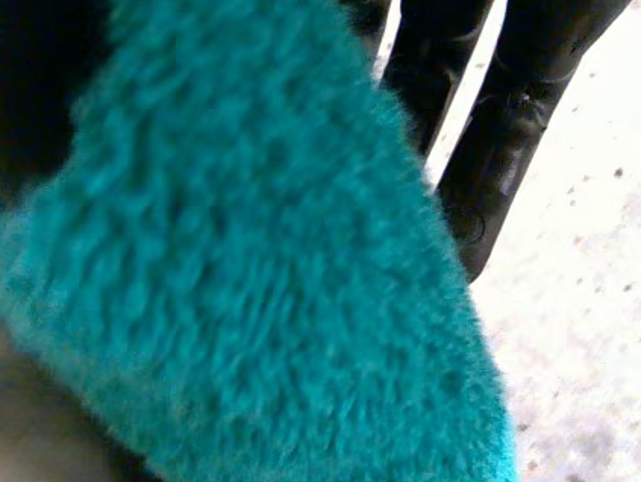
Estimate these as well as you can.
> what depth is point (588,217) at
20.6 in
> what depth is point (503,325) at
19.9 in
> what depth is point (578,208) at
20.7 in
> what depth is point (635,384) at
18.8 in
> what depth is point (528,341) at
19.7 in
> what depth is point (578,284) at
20.0 in
